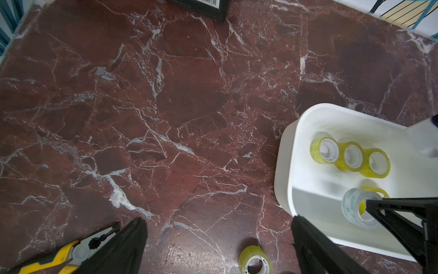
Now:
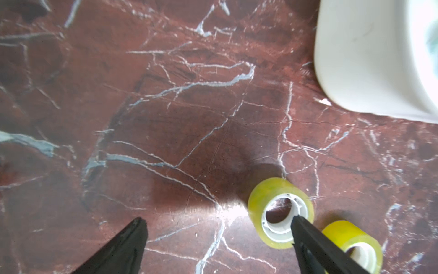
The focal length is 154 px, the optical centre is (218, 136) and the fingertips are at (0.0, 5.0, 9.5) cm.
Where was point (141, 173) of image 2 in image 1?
[187, 233]
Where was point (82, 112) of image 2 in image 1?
[168, 200]
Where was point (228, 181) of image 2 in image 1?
[229, 244]
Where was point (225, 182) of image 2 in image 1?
[227, 245]
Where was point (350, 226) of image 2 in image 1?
out of view
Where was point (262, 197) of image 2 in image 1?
[246, 256]
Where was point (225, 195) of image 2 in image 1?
[227, 252]
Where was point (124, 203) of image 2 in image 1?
[176, 249]
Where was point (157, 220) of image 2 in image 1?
[190, 262]
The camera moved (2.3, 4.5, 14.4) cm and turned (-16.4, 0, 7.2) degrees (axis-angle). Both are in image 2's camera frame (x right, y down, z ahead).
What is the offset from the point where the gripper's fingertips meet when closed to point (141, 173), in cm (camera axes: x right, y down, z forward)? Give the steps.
Same point in image 1: (187, 233)
Lens distortion: small
Without the rotation = (187, 233) rotated by (16.4, 0, -7.2) degrees = (199, 182)
Disparity in x = 199 − 141 = 58 px
Pixels from centre = 199 − 218 = -19 px
Depth = (focal length × move right − pixels from centre × move ahead) ÷ disparity = (154 × 2.3 − (-19) × 14.4) ÷ 58 = (354.2 − (-273.6)) ÷ 58 = 627.8 ÷ 58 = 10.8 cm
Right of the camera = (x − centre x) × depth ÷ focal length = (141 − 218) × 10.8 ÷ 154 = -5.4 cm
Down from the camera = (y − centre y) × depth ÷ focal length = (173 − 136) × 10.8 ÷ 154 = 2.6 cm
Offset = (right, down, depth) − fingertips = (-5.4, 2.6, 10.8) − (0.0, 5.0, 9.5) = (-5.4, -2.4, 1.3) cm
Would closing now pinch that exact spot? no
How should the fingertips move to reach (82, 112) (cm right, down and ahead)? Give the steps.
Same point in image 1: (168, 200)
Lens distortion: small
Without the rotation = (168, 200) rotated by (16.4, 0, -7.2) degrees = (177, 158)
Disparity in x = 177 − 82 = 95 px
Pixels from centre = 177 − 218 = -41 px
Depth = (focal length × move right − pixels from centre × move ahead) ÷ disparity = (154 × 2.3 − (-41) × 14.4) ÷ 95 = (354.2 − (-590.4)) ÷ 95 = 944.6 ÷ 95 = 9.9 cm
Right of the camera ≈ -8.8 cm
Down from the camera ≈ -1.4 cm
Offset = (right, down, depth) − fingertips = (-8.8, -1.4, 9.9) − (0.0, 5.0, 9.5) = (-8.8, -6.4, 0.4) cm
Would closing now pinch that exact spot? no
